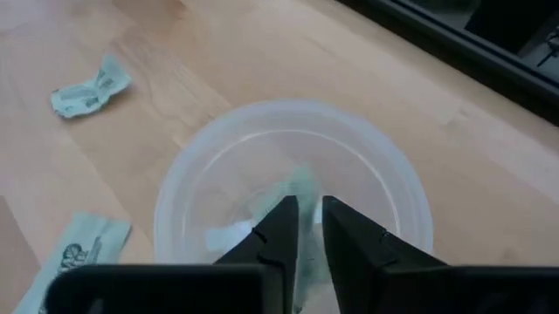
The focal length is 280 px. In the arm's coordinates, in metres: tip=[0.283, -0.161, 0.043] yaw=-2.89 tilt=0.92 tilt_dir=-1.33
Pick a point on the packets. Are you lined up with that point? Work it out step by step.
Packets: pixel (75, 253)
Going straight down, the gripper lands at: (298, 245)
Error right in the image ≈ -0.119 m
Error up in the image ≈ -0.006 m
Image right, in the arm's axes = (cos(yaw), sin(yaw)) = (cos(-2.89), sin(-2.89)) = (-0.969, -0.249)
Image up, in the arm's axes = (-sin(yaw), cos(yaw)) = (0.249, -0.969)
Move = error right × image right + error up × image up = -0.119 × (-0.969, -0.249) + (-0.006) × (0.249, -0.969) = (0.114, 0.035) m
New position = tip + move = (0.283, -0.161) + (0.114, 0.035) = (0.397, -0.126) m
Length of the move = √(0.114² + 0.035²) = 0.119 m
Lined up (within 0.02 m)? 0.119 ≥ 0.02, so no
